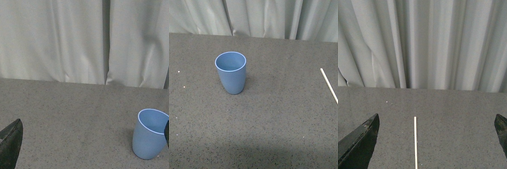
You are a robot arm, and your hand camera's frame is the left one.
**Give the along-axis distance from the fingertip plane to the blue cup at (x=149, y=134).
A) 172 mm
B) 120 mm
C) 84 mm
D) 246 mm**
A) 172 mm

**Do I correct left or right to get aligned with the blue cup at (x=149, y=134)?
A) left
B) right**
B) right

